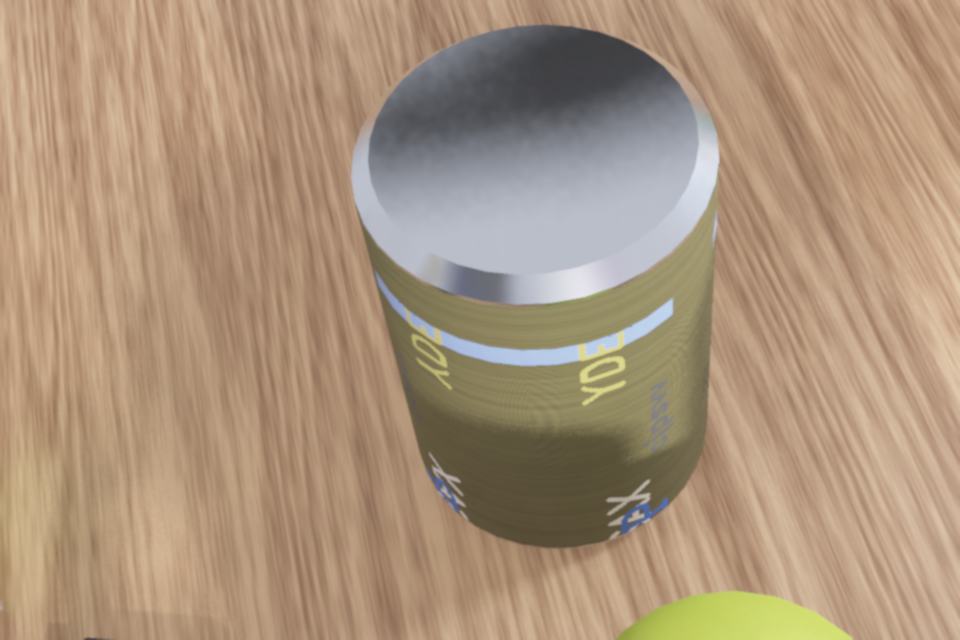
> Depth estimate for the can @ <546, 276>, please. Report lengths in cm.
28.2 cm.
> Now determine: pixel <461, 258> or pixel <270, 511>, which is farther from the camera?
Pixel <270, 511>.
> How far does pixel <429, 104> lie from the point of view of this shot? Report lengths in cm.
30.9 cm.
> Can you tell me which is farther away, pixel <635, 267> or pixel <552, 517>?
Pixel <552, 517>.
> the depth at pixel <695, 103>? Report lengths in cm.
30.4 cm.
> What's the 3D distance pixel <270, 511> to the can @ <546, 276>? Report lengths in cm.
13.4 cm.
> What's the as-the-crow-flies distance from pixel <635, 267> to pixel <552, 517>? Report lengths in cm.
8.9 cm.
